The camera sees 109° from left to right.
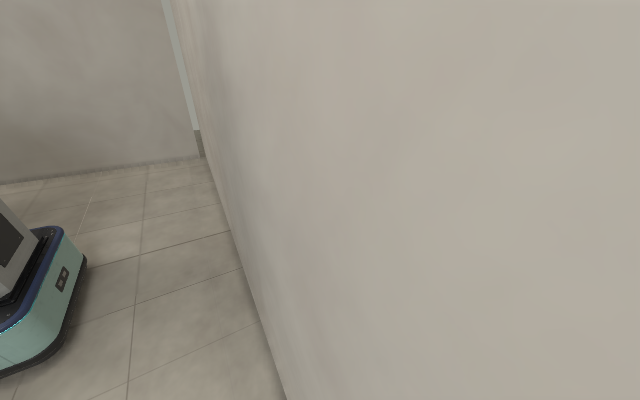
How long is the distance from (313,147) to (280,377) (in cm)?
90.2

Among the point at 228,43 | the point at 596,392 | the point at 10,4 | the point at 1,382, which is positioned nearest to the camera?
the point at 596,392

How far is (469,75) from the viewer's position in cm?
7.1

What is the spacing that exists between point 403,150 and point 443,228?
0.120 ft

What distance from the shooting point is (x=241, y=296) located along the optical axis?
1.037 metres

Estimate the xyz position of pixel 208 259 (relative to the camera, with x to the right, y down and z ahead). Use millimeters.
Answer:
(-579, 309, 1186)

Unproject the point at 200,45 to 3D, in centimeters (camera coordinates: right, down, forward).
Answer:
(-32.9, -42.5, 62.8)

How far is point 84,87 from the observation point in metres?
1.482

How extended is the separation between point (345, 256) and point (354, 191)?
56mm

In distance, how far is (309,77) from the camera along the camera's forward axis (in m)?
0.156

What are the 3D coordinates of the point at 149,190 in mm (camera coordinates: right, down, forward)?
(-1212, -68, 1623)

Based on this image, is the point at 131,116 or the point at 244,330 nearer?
the point at 244,330

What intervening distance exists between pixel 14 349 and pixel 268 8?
3.824 feet

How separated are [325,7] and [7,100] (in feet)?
7.510

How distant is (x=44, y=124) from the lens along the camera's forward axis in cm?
148.6

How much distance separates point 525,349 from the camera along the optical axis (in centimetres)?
7.5

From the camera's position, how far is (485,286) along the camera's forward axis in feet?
0.268

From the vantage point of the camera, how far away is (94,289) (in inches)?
39.77

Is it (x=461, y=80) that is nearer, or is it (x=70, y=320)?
(x=461, y=80)

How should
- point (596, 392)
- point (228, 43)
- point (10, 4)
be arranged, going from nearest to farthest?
point (596, 392), point (228, 43), point (10, 4)

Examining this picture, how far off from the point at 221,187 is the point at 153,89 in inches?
43.06

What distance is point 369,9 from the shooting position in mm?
99
